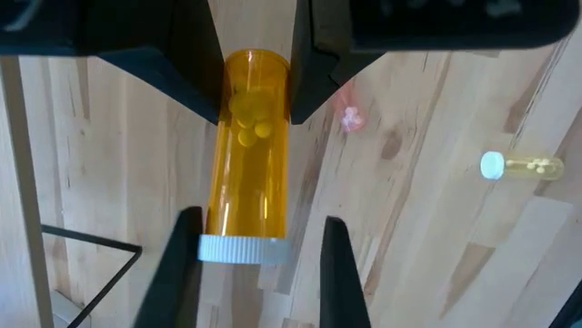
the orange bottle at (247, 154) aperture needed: 2.3 cm
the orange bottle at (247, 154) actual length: 6.4 cm
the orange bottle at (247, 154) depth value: 8.7 cm
